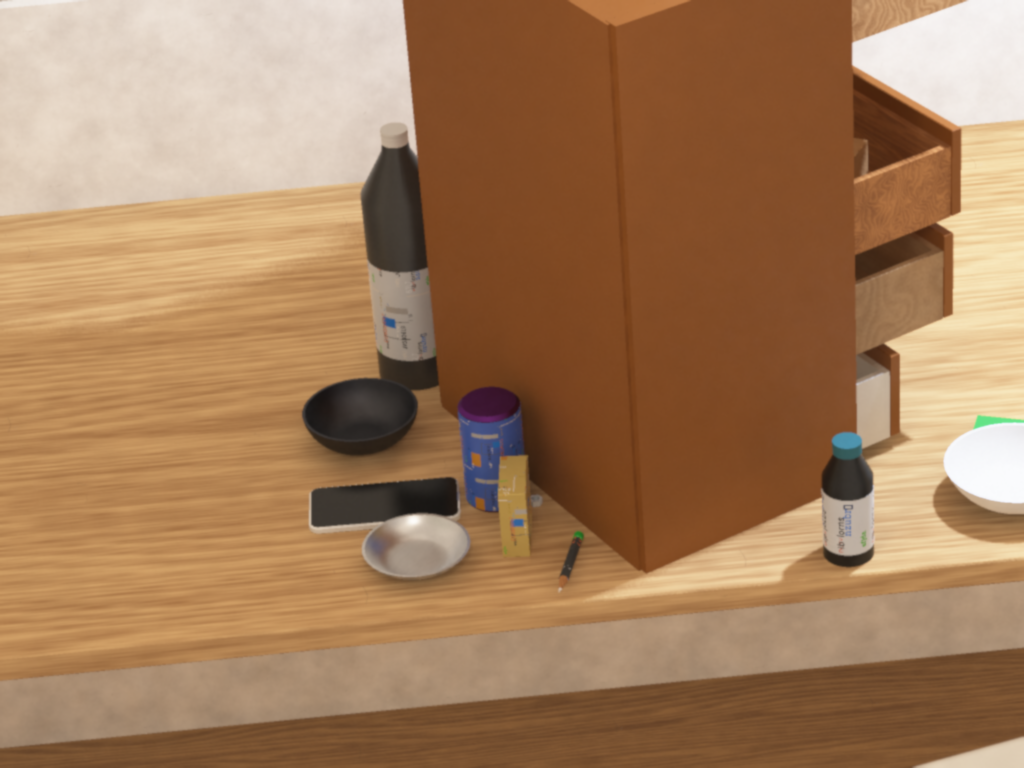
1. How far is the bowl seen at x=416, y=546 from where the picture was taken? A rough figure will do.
11 ft.
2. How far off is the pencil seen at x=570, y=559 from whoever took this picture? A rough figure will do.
11 ft.
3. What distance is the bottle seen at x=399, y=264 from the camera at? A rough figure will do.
12 ft.
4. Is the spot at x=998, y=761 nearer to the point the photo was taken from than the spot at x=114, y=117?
Yes.
